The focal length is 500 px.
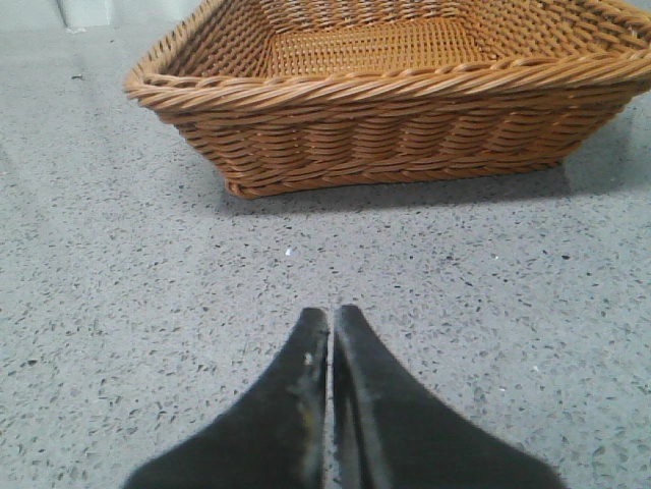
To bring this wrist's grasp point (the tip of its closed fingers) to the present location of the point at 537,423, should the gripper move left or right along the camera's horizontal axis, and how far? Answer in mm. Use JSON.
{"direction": "right", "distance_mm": 61}

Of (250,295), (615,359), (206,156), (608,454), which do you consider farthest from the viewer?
(206,156)

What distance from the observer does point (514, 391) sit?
15.5 centimetres

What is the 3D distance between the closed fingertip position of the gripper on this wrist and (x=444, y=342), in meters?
0.071

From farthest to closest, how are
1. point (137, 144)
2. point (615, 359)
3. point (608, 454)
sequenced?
point (137, 144), point (615, 359), point (608, 454)

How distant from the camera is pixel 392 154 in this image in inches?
9.33

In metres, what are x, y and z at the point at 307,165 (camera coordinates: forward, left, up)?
(0.241, 0.009, 0.028)

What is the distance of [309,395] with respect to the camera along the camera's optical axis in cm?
7.3

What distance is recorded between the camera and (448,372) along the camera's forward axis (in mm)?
163

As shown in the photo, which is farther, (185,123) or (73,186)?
(73,186)

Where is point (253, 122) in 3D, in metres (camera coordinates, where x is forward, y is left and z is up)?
(0.212, 0.031, 0.043)

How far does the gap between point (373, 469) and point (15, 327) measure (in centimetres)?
19.0

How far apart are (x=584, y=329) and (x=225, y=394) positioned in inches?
4.83

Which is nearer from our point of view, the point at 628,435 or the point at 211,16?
the point at 628,435

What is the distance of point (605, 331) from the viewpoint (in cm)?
17.1

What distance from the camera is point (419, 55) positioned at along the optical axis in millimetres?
393

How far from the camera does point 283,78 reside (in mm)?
203

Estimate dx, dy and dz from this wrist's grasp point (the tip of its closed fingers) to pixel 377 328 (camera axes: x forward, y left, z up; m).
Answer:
(0.065, -0.019, -0.005)

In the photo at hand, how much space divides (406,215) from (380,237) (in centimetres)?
2.1

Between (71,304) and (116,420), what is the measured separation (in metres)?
0.067

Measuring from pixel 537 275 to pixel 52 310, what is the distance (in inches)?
7.59

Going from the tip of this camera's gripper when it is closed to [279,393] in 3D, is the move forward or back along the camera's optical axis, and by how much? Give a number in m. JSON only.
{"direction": "back", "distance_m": 0.043}

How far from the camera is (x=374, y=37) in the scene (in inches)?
17.40

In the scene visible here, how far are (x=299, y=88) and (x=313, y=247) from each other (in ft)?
0.226

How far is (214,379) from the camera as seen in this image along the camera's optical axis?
6.62 inches

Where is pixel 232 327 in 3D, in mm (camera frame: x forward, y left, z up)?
(187, 35, -38)

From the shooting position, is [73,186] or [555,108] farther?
[73,186]
